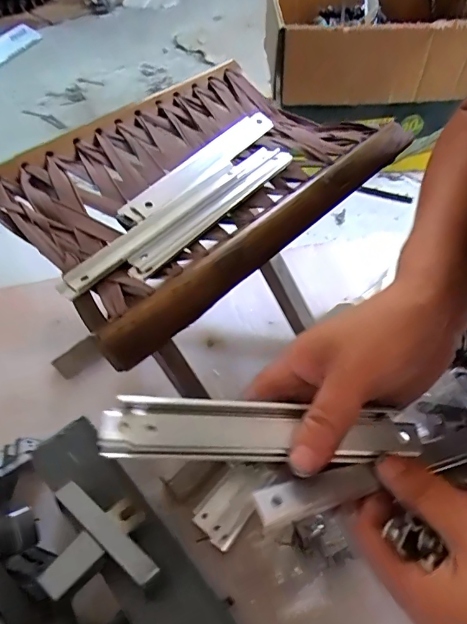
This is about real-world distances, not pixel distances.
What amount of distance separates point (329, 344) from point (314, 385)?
0.03 m

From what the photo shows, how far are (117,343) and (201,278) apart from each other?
0.07 m

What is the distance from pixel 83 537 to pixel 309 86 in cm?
64.1

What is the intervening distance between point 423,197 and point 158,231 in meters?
0.19

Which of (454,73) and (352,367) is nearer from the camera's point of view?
(352,367)

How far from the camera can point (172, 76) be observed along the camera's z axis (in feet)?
3.47

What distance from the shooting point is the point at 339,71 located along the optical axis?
0.65 m

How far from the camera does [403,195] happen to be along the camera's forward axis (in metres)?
0.75

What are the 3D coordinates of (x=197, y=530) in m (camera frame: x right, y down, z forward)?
(-0.035, 0.212, 0.427)

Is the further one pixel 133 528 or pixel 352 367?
pixel 133 528

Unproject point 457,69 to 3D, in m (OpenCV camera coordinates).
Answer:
(0.328, -0.354, 0.648)

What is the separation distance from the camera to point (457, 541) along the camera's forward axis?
197mm

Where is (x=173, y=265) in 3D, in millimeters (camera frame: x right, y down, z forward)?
(-40, -31, 299)

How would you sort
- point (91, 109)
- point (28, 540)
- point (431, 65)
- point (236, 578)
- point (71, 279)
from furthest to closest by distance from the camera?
point (91, 109) → point (431, 65) → point (236, 578) → point (28, 540) → point (71, 279)

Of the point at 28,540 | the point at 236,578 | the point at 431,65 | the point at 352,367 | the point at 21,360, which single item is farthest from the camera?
the point at 431,65

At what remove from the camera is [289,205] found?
33.0 centimetres

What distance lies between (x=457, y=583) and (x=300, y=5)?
0.85 meters

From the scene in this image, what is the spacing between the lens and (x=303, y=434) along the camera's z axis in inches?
9.04

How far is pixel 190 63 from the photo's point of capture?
3.577 ft

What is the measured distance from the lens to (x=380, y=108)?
2.303 feet

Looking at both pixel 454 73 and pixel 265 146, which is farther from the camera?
pixel 454 73

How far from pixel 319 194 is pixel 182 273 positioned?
5.10 inches

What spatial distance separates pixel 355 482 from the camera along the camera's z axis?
23.4 cm
